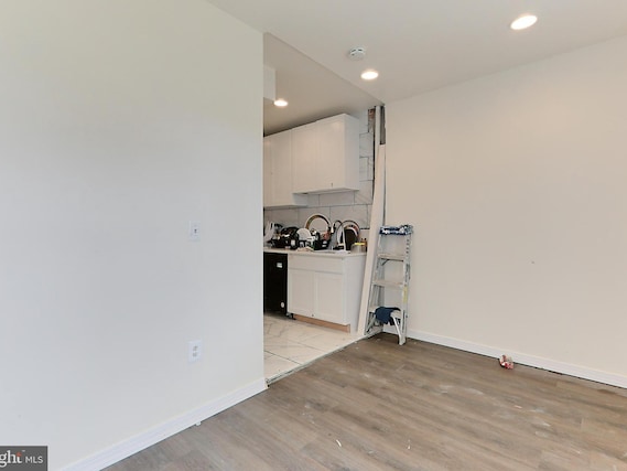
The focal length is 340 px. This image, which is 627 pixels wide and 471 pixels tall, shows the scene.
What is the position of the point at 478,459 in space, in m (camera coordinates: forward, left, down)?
(1.60, -0.80, 1.08)

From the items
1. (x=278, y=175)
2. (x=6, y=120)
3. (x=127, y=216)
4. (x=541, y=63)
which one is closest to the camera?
(x=6, y=120)

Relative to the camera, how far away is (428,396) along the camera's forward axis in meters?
2.21

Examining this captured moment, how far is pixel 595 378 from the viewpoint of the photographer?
2383 mm

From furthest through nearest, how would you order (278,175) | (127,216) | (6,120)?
1. (278,175)
2. (127,216)
3. (6,120)

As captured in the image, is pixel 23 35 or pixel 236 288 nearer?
pixel 23 35

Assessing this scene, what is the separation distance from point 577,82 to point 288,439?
312 centimetres

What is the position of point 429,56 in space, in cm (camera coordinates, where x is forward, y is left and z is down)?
(256, -89, -137)

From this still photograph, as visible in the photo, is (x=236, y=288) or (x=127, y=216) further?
(x=236, y=288)

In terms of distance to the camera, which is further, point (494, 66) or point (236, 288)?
point (494, 66)

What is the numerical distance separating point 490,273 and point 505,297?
23 cm

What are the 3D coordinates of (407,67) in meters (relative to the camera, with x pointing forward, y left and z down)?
(2.74, -0.77, -1.38)

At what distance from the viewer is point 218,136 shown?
6.73 feet

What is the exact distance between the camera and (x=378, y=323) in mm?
3534

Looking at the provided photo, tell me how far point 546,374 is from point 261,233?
2.39m

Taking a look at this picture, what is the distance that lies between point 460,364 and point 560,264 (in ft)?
3.64

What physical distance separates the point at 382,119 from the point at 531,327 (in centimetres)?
244

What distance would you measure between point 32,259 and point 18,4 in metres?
1.03

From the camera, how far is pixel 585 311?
244cm

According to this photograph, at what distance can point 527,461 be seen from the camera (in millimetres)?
1574

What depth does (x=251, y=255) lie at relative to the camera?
2249 mm

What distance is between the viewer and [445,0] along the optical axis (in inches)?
75.4

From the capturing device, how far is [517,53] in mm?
2487
